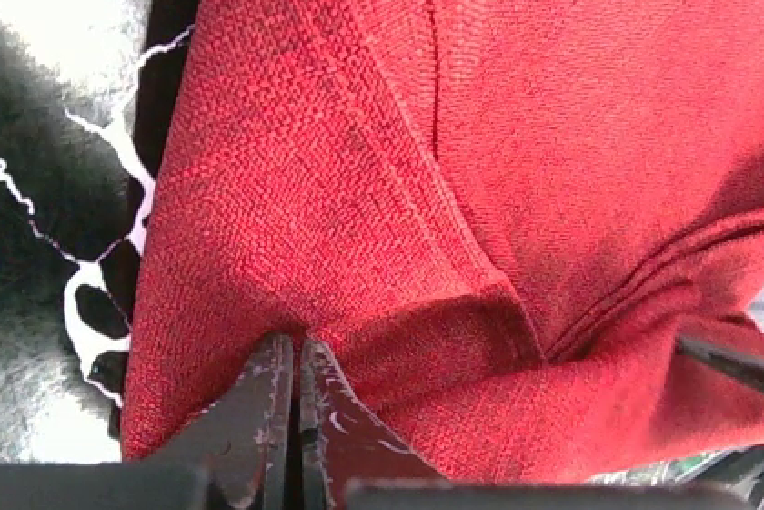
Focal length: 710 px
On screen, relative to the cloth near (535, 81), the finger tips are lower.
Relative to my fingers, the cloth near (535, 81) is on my right.
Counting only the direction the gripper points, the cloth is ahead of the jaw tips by 5.2 centimeters.
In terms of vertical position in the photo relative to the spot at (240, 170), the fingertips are further down.
